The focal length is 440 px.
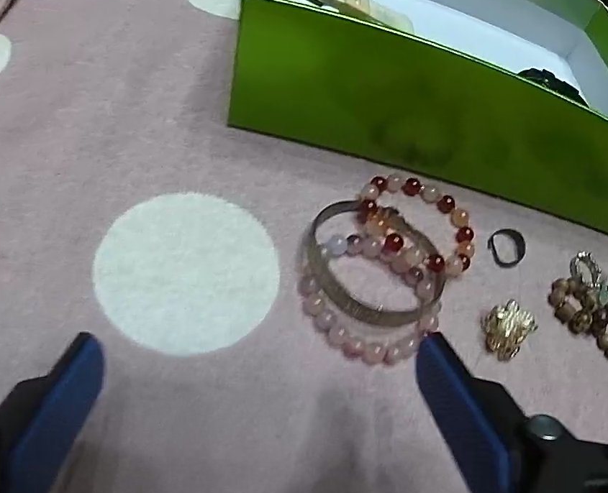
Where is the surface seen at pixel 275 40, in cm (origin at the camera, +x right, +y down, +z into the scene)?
(-1.0, -8.0, 15.9)

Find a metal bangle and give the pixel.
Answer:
[370, 278]

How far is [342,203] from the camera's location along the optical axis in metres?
0.19

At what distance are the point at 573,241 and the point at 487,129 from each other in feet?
0.32

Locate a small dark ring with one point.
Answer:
(505,248)

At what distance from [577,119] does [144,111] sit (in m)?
0.20

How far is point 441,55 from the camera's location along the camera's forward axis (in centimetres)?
15.4

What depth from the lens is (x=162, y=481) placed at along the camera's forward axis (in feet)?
0.41

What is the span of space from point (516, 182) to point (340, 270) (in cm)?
10.8

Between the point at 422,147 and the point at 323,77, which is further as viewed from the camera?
the point at 422,147

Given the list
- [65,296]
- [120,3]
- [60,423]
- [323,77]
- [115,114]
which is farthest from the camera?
[120,3]

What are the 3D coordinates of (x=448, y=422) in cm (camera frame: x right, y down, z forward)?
(3.6, 4.3, 9.8)

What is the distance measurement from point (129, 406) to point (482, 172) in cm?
18.8

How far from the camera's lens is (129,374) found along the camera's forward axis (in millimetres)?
141

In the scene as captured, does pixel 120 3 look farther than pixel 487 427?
Yes

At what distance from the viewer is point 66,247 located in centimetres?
15.6

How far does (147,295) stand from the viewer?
0.512 ft

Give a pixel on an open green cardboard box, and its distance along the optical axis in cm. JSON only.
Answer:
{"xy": [439, 106], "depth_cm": 17.6}

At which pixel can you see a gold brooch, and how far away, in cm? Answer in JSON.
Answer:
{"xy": [507, 329], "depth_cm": 17.3}

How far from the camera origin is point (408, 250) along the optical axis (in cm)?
17.7

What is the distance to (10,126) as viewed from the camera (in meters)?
0.17
